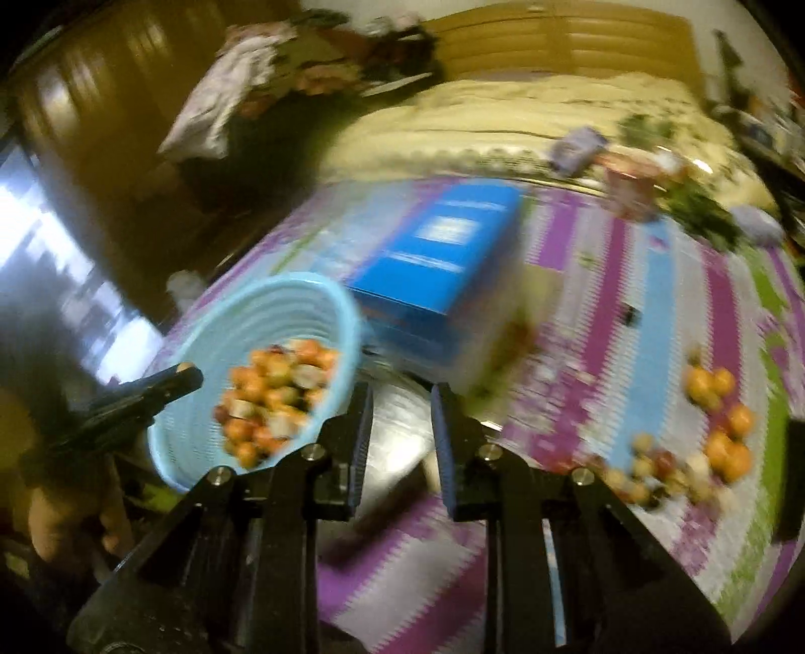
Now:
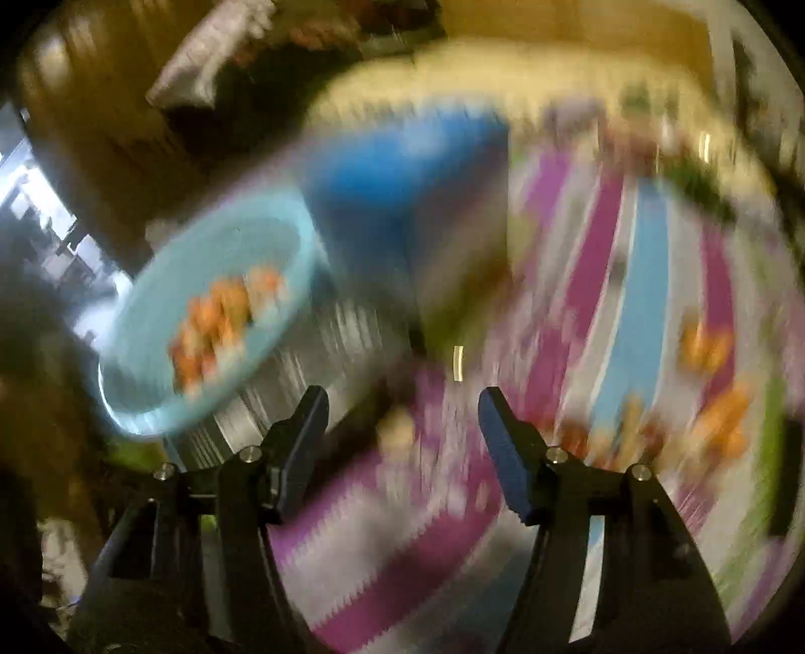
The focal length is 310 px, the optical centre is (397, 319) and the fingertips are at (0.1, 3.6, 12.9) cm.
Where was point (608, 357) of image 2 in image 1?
[622, 402]
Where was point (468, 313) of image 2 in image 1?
[496, 376]
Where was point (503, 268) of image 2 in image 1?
[523, 327]
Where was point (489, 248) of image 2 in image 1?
[510, 310]
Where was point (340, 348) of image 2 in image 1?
[388, 419]
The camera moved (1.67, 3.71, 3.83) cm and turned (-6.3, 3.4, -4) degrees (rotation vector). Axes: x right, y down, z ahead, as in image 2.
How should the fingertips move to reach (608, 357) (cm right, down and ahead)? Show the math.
In image 1: (622, 402)
Lens distortion: too large to triangulate
Estimated depth ≈ 24.0 cm
Right of the camera ≈ 19.7 cm
Down from the camera ≈ 3.6 cm
From the fingertips = (right, down, depth) − fingertips = (19.7, 3.6, 24.0) − (0.1, 3.6, 12.9) = (19.6, 0.0, 11.1) cm
Between the fingers? no
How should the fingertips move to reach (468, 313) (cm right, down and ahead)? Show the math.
In image 1: (496, 376)
Lens distortion: too large to triangulate
Estimated depth ≈ 27.0 cm
Right of the camera = (x − centre x) × depth ÷ focal length = (468 − 397) × 27.0 ÷ 310 = 6.2 cm
Down from the camera = (y − centre y) × depth ÷ focal length = (313 − 319) × 27.0 ÷ 310 = -0.5 cm
From the fingertips = (right, down, depth) − fingertips = (6.2, -0.5, 27.0) − (0.1, 3.6, 12.9) = (6.1, -4.1, 14.1) cm
Between the fingers? no
